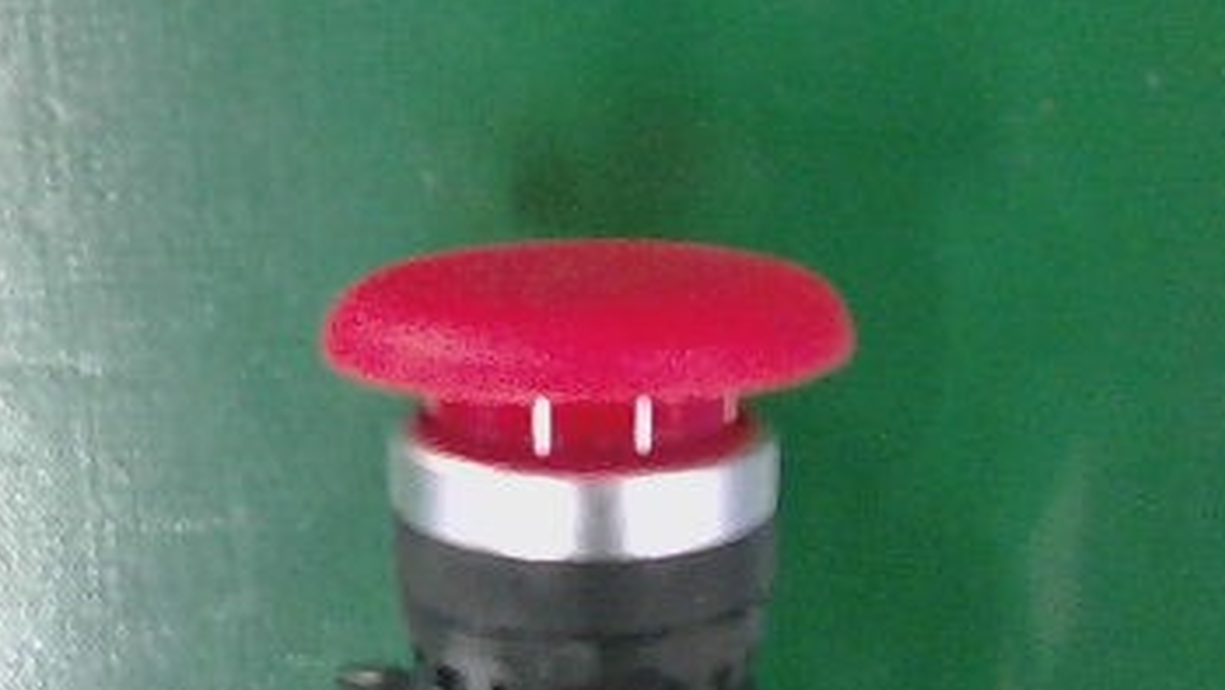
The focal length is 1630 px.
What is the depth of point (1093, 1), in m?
0.14
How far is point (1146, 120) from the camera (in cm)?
14.2
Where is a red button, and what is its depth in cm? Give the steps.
Position in the image: (565, 355)
Edges: (327, 353), (848, 353)
Size in the image = 848 - 327 = 521 px
True size ≈ 3.9 cm
Depth = focal length * true size / size in the image = 1630 * 3.9 / 521 = 12.2 cm
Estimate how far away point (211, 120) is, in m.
0.15
